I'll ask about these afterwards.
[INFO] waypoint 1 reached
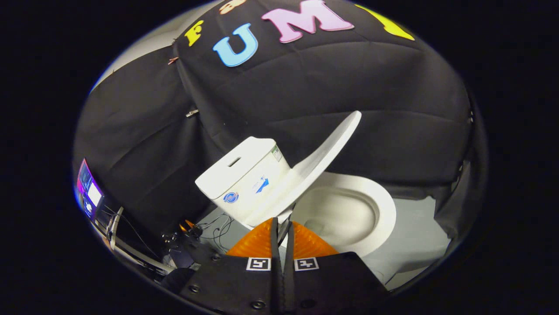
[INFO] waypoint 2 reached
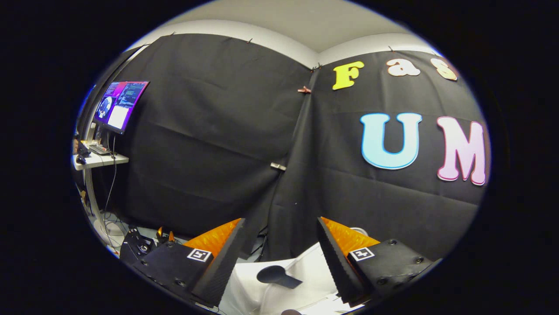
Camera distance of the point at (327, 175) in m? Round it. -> It's 0.86 meters away.
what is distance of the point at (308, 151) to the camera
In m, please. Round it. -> Roughly 1.03 meters.
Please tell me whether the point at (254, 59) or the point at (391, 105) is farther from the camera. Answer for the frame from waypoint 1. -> The point at (254, 59) is farther.
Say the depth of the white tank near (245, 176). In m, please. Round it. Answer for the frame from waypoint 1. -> About 0.53 meters.
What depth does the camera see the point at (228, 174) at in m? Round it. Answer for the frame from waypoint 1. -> Around 0.53 meters.
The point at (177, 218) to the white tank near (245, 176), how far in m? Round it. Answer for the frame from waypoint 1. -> Close to 1.14 meters.
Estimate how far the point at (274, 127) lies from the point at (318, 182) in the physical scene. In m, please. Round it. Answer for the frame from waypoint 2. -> Roughly 0.53 meters.
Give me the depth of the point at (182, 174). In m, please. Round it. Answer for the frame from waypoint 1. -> Its depth is about 1.01 meters.
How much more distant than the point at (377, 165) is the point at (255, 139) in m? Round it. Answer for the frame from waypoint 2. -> I'd say 0.31 meters.
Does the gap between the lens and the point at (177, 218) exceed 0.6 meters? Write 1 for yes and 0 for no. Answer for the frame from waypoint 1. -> 1
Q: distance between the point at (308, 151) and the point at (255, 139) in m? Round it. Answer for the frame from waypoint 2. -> 0.39 meters
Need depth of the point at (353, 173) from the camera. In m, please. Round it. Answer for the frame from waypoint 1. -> The camera is 0.81 meters from the point at (353, 173).
